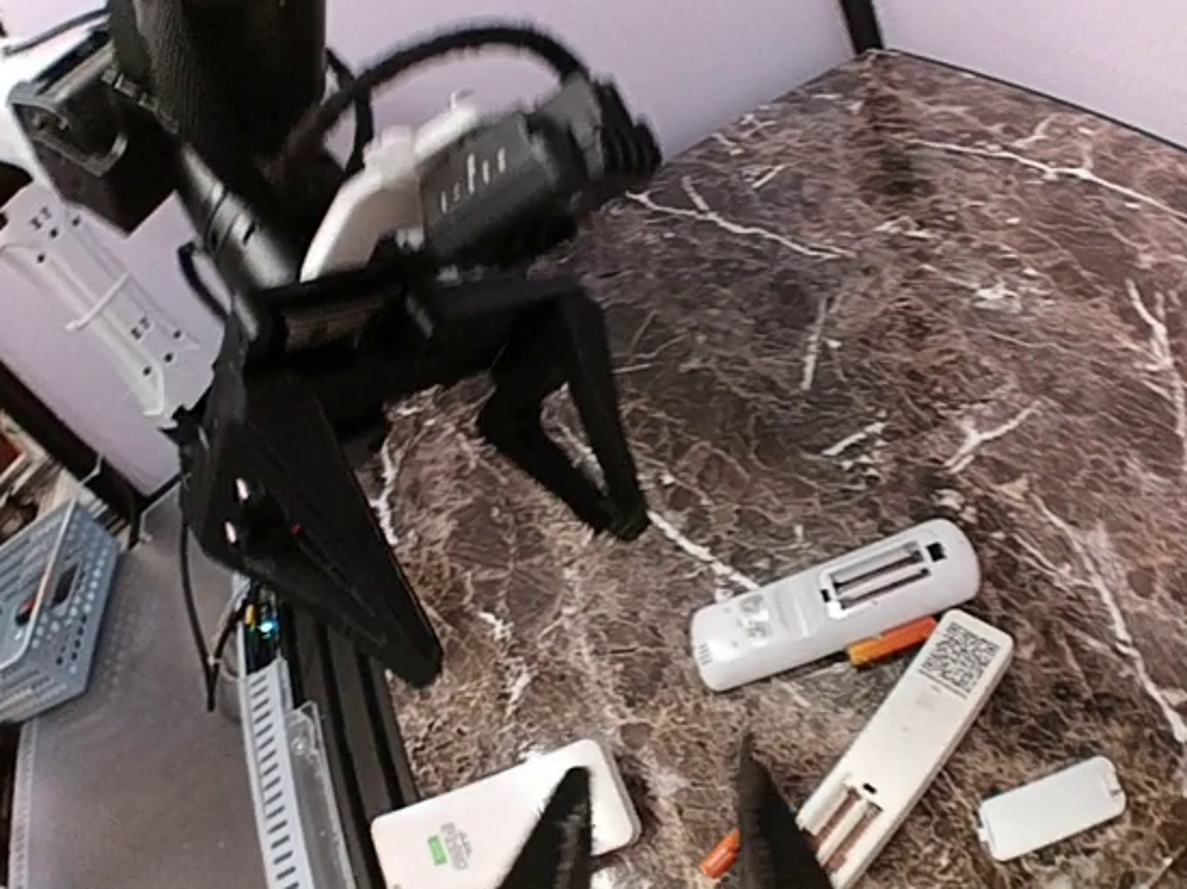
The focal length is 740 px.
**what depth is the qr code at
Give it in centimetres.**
The camera depth at the qr code is 29.3cm.

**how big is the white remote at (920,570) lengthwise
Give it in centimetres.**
The real-world length of the white remote at (920,570) comes to approximately 14.1cm.

